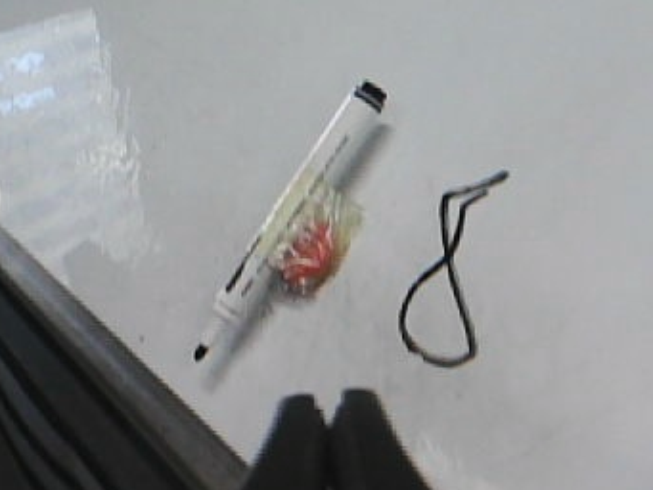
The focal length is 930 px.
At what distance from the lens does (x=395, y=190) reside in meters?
0.400

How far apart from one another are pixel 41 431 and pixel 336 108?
292 millimetres

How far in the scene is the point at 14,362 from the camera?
61.6cm

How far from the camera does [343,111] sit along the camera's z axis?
40.8 cm

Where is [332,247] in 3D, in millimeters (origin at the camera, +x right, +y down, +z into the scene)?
(3, 1, 406)

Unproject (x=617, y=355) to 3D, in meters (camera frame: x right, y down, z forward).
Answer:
(0.094, 0.035, 0.305)

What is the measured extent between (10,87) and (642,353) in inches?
21.50

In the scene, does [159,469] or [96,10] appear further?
[96,10]

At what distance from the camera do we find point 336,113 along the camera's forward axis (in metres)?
0.447

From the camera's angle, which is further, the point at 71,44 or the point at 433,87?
the point at 71,44

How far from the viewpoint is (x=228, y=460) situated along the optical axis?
15.54 inches

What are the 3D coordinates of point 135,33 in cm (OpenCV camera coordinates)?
(-12.5, -13.8, 60.7)

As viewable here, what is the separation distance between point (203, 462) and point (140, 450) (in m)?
0.054

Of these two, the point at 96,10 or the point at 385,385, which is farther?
the point at 96,10

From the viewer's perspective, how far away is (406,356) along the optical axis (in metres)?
0.358

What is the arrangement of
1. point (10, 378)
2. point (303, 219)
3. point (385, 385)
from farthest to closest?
1. point (10, 378)
2. point (303, 219)
3. point (385, 385)

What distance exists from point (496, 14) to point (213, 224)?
0.173 meters

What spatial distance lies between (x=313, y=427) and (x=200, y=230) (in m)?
0.383

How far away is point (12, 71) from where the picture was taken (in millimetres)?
710

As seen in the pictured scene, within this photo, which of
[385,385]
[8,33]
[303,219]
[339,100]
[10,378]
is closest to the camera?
[385,385]

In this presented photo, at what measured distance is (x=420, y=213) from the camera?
0.385 metres

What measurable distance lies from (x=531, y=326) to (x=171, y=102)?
0.294 meters

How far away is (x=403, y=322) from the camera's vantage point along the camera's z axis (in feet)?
1.201
